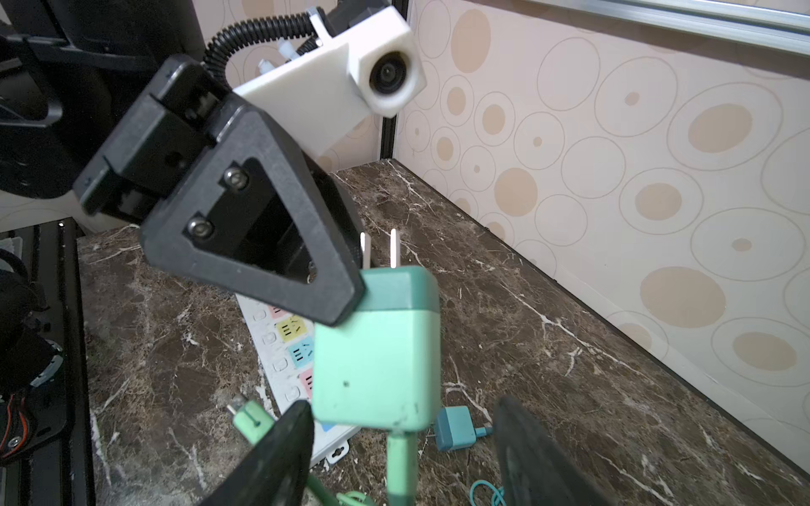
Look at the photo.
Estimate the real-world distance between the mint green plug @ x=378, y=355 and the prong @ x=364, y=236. Around 5.9 cm.
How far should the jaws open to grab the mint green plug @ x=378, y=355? Around 4.0 cm.
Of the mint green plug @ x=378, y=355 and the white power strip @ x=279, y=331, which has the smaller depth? The mint green plug.
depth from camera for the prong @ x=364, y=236 Around 13.3 cm.
